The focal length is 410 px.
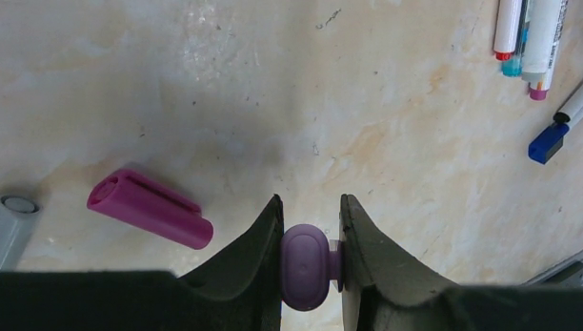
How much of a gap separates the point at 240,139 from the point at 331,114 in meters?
0.04

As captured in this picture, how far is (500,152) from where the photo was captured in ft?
0.84

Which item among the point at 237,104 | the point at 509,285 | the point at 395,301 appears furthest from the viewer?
the point at 237,104

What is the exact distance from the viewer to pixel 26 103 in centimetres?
10.7

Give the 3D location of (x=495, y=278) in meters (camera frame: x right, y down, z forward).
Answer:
(0.177, 0.098, 0.349)

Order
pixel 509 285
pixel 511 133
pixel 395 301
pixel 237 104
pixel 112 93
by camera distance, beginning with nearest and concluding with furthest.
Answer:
pixel 509 285 → pixel 395 301 → pixel 112 93 → pixel 237 104 → pixel 511 133

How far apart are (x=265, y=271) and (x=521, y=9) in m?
0.18

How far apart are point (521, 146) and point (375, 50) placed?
16.6cm

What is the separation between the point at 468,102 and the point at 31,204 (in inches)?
7.71

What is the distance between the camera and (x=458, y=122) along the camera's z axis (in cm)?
21.5

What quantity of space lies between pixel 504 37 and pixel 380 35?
0.254 ft

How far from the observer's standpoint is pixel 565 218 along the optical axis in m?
0.39

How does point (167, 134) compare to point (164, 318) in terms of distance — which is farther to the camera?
point (167, 134)

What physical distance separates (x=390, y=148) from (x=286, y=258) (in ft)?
0.33

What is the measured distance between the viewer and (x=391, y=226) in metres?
0.23

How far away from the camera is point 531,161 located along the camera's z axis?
288 millimetres

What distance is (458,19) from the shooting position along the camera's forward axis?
18.0 centimetres

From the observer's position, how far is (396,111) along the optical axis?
0.18 meters

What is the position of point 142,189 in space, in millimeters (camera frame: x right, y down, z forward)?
(-45, 7, 128)

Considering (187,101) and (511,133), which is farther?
(511,133)

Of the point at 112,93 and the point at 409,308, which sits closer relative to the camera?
the point at 409,308

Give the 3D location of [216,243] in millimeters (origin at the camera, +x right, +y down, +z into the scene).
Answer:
(-29, 30, 163)

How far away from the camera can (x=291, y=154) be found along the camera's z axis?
163mm
